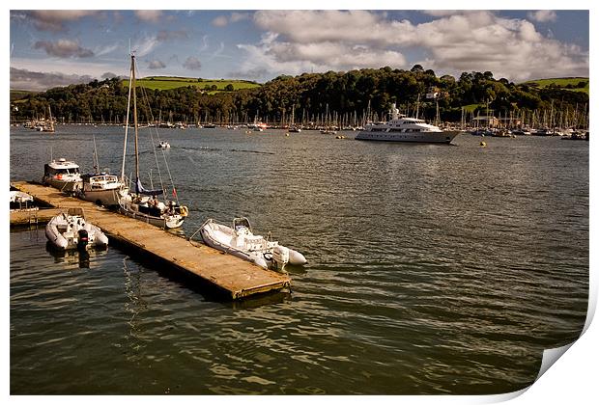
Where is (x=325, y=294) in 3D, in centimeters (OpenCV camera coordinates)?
(82, 297, 1694)

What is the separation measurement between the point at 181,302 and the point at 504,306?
10.0 metres

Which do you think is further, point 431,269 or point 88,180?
point 88,180

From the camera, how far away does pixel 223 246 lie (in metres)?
20.6

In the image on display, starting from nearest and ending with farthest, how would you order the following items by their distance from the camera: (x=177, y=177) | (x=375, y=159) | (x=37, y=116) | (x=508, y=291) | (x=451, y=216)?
(x=508, y=291), (x=451, y=216), (x=37, y=116), (x=177, y=177), (x=375, y=159)

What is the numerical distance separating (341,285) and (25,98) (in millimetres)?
12545

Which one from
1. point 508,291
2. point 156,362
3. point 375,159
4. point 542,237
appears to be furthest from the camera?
point 375,159

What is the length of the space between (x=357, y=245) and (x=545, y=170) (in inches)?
1555

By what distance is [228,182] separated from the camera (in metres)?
43.4

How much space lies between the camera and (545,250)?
75.0 feet

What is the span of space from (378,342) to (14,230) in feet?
62.9

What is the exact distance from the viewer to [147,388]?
11.3 metres

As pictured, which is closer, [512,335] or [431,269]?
[512,335]

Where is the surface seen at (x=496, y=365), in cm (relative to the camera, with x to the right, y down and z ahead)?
(475, 395, 1271)

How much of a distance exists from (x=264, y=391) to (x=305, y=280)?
24.0 feet

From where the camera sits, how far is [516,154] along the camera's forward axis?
77625mm

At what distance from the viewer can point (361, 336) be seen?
13984 mm

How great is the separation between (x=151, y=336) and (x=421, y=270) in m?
10.3

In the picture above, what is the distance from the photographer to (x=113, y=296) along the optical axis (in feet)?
53.9

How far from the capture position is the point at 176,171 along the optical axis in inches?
2120

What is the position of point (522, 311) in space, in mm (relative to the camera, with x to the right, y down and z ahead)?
(6796, 3346, 16062)

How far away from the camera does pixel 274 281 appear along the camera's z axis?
16.8 metres

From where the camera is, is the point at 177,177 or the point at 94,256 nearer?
the point at 94,256
